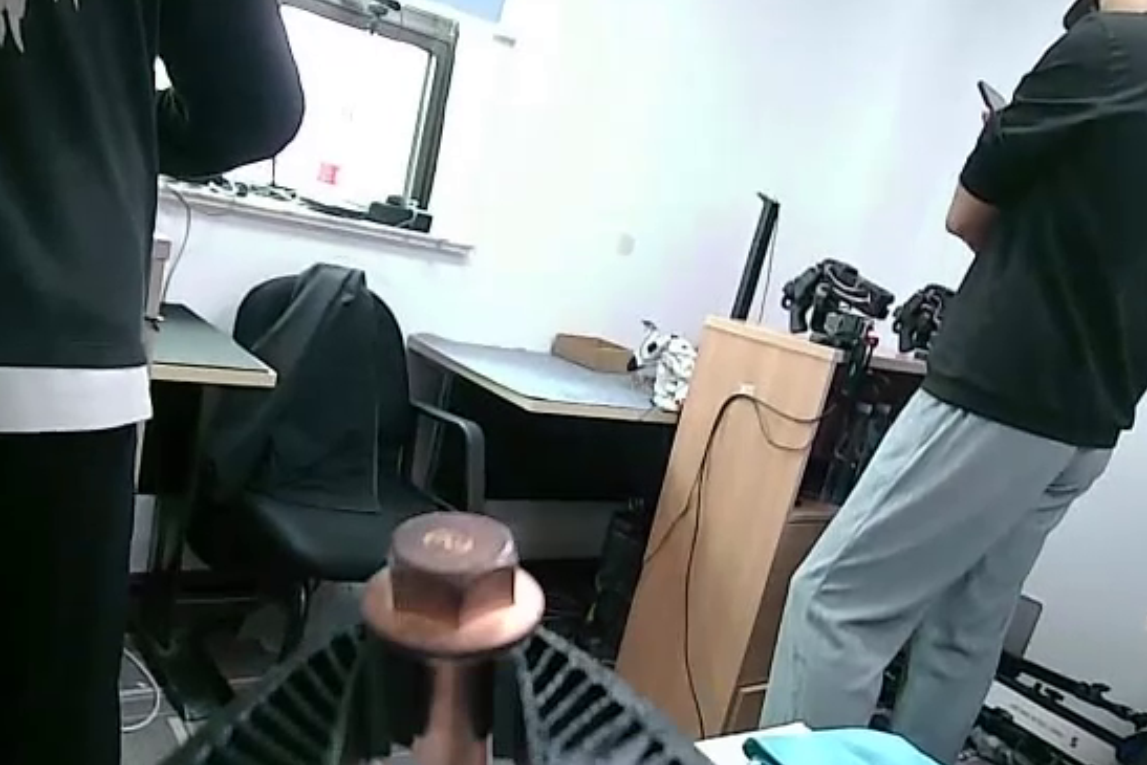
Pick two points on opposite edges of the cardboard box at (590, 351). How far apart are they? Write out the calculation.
Real size ≈ 22.9 cm
Endpoints: (554, 339), (627, 364)
Size in the image = √((627 − 554)² + (364 − 339)²) = 77 px
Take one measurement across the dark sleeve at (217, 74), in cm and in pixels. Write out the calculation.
Real size ≈ 12.1 cm
Endpoints: (168, 74), (296, 74)
Size in the image = 296 − 168 = 128 px
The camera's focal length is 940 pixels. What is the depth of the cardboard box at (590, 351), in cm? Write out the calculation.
Depth = focal length × real size / size in the image = 940 × 22.9 / 77 = 279.6 cm
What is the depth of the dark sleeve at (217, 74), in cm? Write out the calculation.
Depth = focal length × real size / size in the image = 940 × 12.1 / 128 = 88.9 cm
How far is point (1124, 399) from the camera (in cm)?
144.6
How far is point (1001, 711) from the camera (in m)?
2.742
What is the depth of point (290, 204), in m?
2.247
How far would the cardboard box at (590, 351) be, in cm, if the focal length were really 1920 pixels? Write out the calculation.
Depth = focal length × real size / size in the image = 1920 × 22.9 / 77 = 571.0 cm
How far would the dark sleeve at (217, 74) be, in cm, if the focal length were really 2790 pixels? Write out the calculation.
Depth = focal length × real size / size in the image = 2790 × 12.1 / 128 = 263.7 cm
